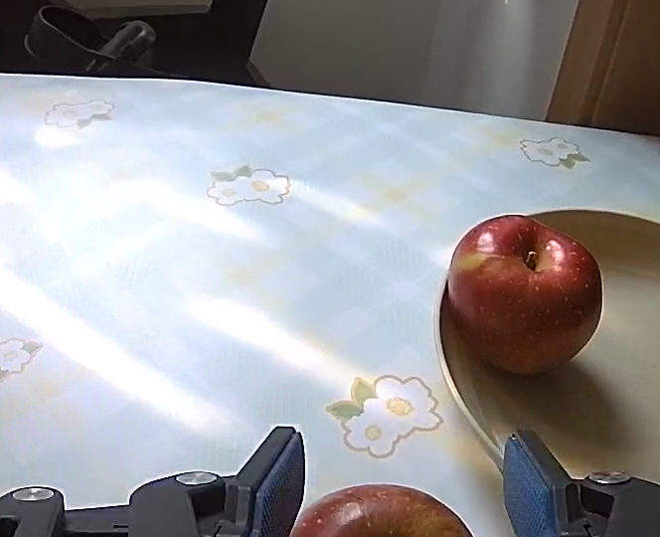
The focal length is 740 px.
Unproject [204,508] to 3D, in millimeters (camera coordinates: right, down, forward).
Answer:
(-19, 36, 107)

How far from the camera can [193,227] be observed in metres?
0.38

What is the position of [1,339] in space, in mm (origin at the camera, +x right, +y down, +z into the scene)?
(-150, 32, 314)

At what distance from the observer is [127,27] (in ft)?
2.29

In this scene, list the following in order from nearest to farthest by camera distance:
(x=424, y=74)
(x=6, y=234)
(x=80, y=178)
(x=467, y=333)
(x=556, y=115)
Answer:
(x=467, y=333) < (x=6, y=234) < (x=80, y=178) < (x=556, y=115) < (x=424, y=74)

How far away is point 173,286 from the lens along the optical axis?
0.35m

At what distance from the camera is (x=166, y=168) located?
0.42 metres

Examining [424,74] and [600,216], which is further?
[424,74]

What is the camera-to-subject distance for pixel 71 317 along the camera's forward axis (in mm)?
329

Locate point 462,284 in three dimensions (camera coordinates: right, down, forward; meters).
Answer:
(0.053, 0.007, 0.298)

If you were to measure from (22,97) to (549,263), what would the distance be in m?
0.37

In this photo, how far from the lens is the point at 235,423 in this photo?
11.64 inches

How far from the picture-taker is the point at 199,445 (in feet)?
0.94

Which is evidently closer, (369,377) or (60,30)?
(369,377)

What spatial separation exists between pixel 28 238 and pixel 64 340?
3.07 inches

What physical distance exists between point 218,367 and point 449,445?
0.338ft

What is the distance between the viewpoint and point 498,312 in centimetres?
28.7

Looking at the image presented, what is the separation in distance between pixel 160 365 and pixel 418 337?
4.61 inches

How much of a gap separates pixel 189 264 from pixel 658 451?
0.774 ft

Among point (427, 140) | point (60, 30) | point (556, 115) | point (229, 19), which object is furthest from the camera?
point (229, 19)

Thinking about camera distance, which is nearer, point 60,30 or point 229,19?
point 60,30

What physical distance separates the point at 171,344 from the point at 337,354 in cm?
7.4

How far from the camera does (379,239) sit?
1.281ft
